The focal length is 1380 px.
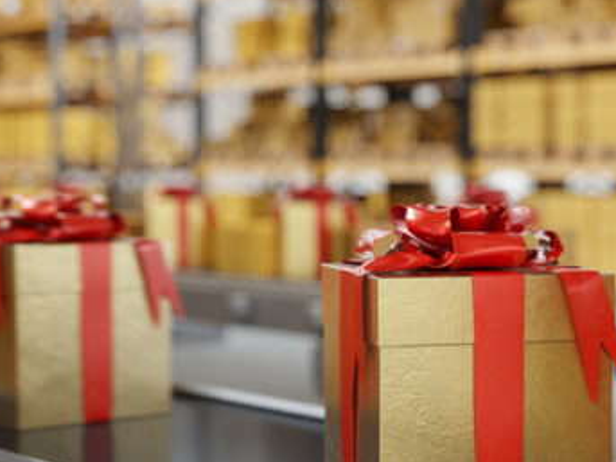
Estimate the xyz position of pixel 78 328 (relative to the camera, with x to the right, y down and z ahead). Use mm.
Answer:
(-267, 113, 1649)

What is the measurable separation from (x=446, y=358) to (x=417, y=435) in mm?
64

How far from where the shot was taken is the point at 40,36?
11.6m

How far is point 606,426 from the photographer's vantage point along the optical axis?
1.10m

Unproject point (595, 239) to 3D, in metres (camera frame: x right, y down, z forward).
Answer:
(1.22, 0.04, 5.80)

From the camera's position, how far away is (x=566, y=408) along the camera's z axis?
42.7 inches

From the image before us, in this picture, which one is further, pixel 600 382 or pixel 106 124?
pixel 106 124

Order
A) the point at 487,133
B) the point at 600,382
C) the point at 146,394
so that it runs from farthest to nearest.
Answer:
the point at 487,133 → the point at 146,394 → the point at 600,382

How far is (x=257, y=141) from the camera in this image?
332 inches

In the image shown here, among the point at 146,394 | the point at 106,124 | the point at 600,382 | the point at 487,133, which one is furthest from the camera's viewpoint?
the point at 106,124

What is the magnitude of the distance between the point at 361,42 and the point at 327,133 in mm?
623

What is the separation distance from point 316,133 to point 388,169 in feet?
1.95

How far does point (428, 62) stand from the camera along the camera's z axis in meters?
7.10

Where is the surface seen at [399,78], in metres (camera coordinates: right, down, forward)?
(0.50, -0.83, 7.50)

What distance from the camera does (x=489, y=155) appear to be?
6.78m

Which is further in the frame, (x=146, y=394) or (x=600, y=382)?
(x=146, y=394)

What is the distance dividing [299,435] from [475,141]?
17.6 ft

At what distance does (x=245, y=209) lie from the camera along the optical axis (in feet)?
20.4

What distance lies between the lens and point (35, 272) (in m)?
1.61

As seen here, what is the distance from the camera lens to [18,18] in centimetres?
1100

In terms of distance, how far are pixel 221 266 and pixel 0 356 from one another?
3.02 metres

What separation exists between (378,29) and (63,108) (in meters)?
3.93
